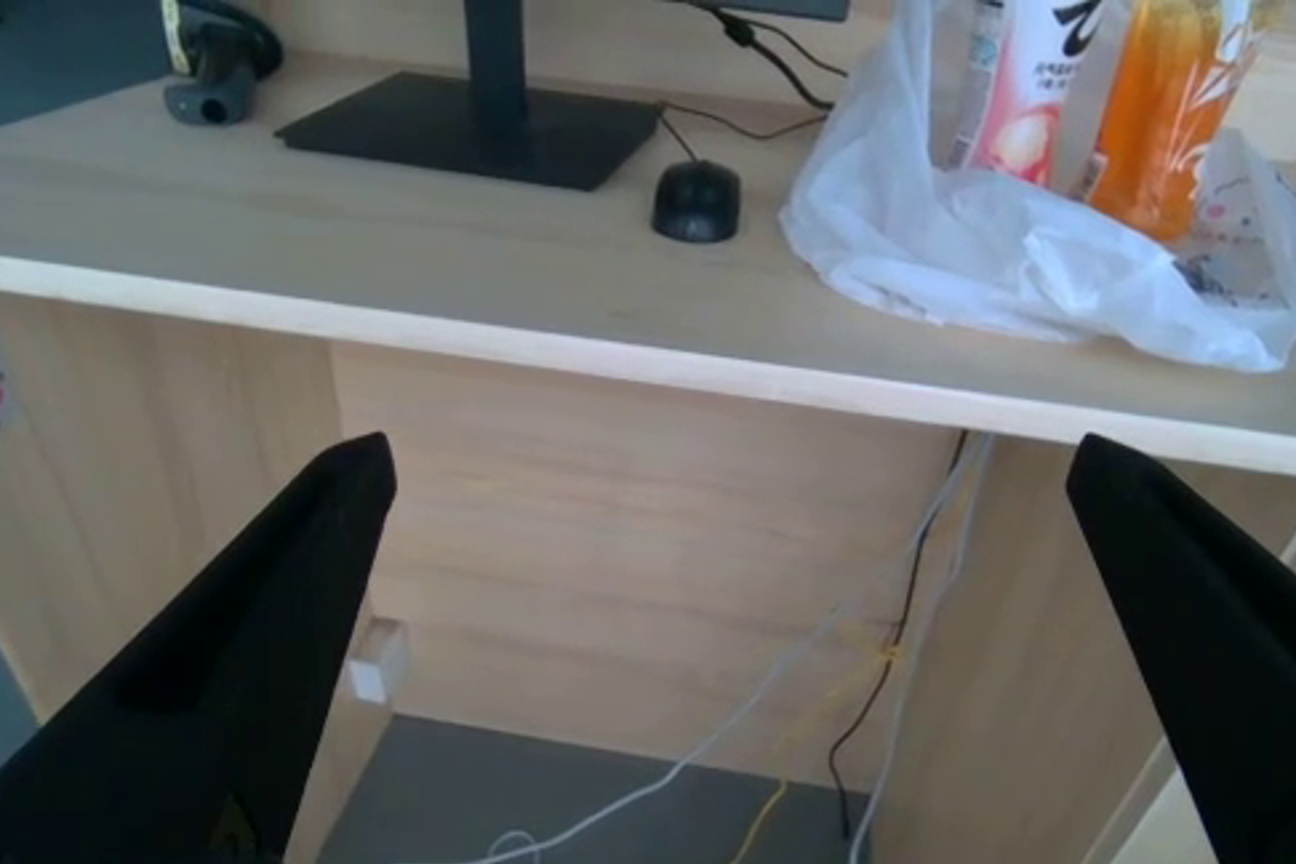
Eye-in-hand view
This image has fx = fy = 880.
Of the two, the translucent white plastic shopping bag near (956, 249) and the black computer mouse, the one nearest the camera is the translucent white plastic shopping bag.
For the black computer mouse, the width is 4.9 centimeters.
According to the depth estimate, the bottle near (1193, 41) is 46.8 centimeters from the camera.
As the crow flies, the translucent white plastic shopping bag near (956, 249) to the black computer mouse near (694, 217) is 15.7 centimeters.
